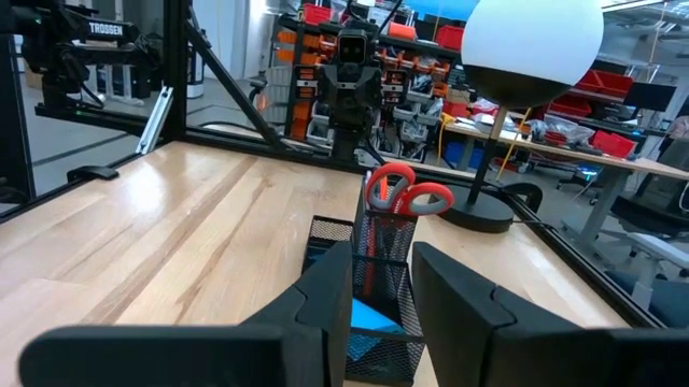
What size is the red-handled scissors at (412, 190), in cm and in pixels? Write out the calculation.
True size ~ 8.3 cm
Edges: (368, 182), (454, 198)
Size in the image = sqrt((454 - 368)**2 + (198 - 182)**2) = 87 px
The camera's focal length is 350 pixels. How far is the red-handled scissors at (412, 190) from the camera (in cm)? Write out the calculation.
Depth = focal length * true size / size in the image = 350 * 8.3 / 87 = 33.4 cm
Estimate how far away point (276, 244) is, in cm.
43.1
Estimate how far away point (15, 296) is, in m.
0.286
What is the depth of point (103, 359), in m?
0.035
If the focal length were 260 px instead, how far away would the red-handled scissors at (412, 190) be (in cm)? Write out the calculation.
Depth = focal length * true size / size in the image = 260 * 8.3 / 87 = 24.8 cm
